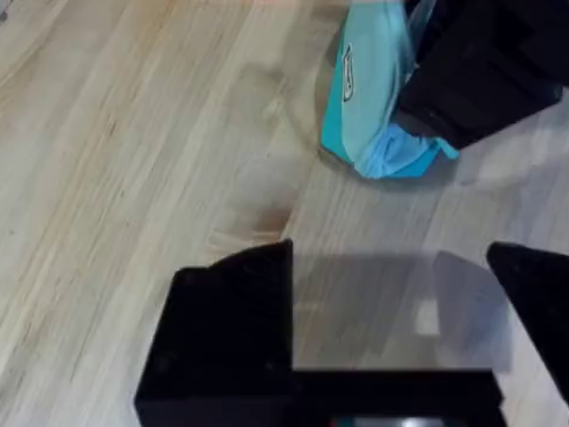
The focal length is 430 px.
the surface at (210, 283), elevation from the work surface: 0.17 meters
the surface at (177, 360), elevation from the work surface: 0.19 meters
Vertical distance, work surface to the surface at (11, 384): 0.00 meters
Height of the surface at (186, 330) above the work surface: 0.18 meters
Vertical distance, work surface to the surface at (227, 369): 0.19 meters
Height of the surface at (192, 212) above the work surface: 0.00 meters
